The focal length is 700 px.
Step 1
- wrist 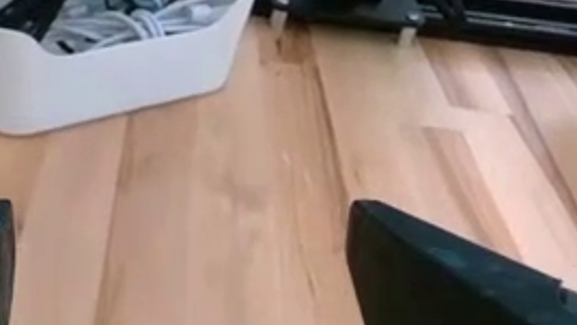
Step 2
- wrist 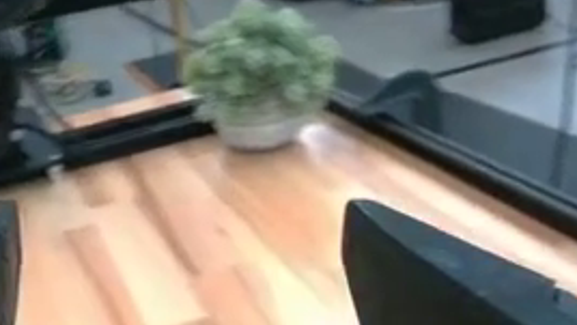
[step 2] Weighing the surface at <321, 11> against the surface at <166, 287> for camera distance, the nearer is the surface at <166, 287>.
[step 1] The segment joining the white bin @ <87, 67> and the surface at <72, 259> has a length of 11.8 cm.
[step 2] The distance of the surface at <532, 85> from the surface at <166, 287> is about 280.6 cm.
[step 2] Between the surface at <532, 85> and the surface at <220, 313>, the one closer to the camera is the surface at <220, 313>.
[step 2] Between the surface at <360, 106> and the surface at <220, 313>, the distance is 33.6 cm.
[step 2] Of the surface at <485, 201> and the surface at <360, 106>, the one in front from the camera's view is the surface at <485, 201>.
